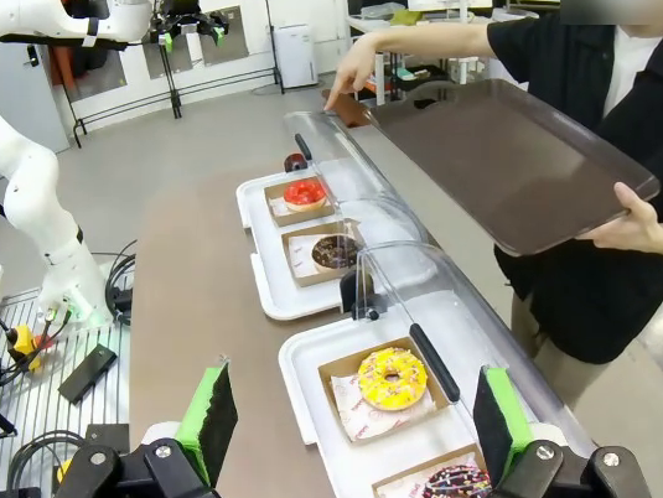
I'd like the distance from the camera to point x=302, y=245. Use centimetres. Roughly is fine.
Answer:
85cm
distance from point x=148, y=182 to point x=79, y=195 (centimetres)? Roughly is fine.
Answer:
59cm
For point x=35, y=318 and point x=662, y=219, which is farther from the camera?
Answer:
Point x=35, y=318
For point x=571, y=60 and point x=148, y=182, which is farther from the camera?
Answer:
Point x=148, y=182
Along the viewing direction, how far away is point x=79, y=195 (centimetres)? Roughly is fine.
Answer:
301cm
